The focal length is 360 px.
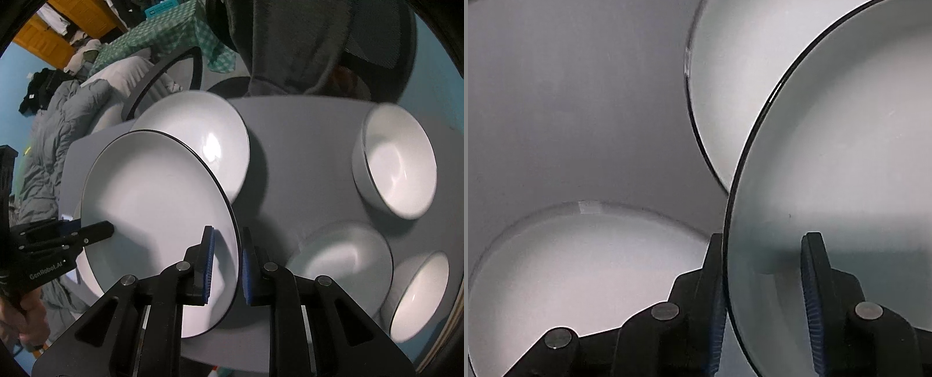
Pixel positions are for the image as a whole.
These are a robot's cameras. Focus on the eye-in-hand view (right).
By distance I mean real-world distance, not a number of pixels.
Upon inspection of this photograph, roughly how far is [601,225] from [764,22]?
118mm

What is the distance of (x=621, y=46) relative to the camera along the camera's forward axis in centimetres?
17.1

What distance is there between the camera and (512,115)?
0.170 m

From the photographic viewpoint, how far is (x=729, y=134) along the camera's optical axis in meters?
0.153

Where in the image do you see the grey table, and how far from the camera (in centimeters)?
(522,108), 17.0 centimeters

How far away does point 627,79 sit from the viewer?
0.562 feet

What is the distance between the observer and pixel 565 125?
0.171 meters

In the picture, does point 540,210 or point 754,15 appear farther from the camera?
point 540,210

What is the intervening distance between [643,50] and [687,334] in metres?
0.141

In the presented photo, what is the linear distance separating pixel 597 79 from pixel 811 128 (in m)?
0.113

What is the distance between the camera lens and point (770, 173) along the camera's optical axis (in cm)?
11.0

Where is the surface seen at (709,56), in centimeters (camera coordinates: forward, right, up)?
(14.2, 0.3, 5.5)

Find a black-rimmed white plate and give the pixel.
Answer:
(906, 166)

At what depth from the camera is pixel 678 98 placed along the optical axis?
173 mm

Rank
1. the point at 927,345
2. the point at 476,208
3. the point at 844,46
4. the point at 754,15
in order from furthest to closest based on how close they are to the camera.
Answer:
1. the point at 476,208
2. the point at 754,15
3. the point at 844,46
4. the point at 927,345

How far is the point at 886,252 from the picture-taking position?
0.399 feet

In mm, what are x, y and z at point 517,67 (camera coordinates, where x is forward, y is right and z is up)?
(169, -102, 62)

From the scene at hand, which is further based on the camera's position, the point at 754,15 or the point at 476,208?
the point at 476,208

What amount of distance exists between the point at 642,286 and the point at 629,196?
4.3 cm
